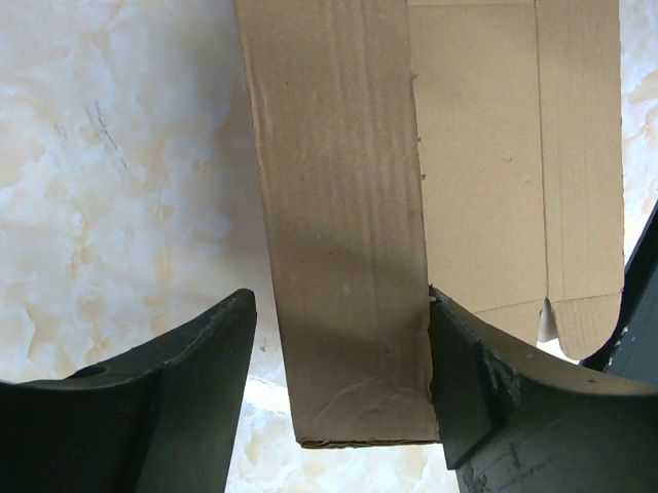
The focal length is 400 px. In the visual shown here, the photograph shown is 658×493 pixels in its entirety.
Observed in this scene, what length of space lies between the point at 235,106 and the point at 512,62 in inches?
6.03

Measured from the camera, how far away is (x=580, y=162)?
23.7 centimetres

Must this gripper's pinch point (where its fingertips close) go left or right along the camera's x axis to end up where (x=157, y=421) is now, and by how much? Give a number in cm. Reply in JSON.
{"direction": "left", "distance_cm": 3.3}

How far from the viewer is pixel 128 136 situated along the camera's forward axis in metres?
0.19

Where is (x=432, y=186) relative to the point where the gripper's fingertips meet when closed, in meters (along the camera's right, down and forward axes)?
(0.053, -0.052, 0.071)

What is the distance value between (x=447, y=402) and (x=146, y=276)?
160 mm

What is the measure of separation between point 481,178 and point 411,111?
125 millimetres

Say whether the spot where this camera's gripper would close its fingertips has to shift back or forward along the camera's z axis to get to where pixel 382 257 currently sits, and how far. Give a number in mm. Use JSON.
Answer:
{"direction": "back", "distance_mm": 27}

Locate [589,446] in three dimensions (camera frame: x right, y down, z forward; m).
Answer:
(0.035, 0.027, 0.054)

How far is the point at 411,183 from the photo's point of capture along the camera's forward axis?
0.388 feet

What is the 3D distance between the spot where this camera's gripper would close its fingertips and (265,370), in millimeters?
97

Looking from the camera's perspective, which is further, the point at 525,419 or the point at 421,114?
the point at 421,114

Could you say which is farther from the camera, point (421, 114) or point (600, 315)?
point (600, 315)

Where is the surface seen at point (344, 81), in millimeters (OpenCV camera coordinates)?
(3, -47, 115)

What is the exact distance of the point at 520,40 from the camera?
0.22 m

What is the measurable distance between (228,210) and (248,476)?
0.15m

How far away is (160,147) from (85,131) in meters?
0.03

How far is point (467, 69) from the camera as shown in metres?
0.22

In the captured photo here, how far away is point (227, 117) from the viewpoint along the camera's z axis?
0.660 ft

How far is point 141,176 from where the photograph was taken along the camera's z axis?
198mm

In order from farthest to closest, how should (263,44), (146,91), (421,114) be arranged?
(421,114) > (146,91) > (263,44)

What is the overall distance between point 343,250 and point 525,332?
0.17 meters

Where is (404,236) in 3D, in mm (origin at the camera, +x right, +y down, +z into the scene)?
(21, -3, 121)

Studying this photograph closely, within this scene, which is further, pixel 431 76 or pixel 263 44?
pixel 431 76

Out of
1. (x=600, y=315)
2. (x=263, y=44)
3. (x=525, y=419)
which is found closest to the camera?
(x=525, y=419)

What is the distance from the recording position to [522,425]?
0.07m

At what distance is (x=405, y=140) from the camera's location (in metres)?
0.12
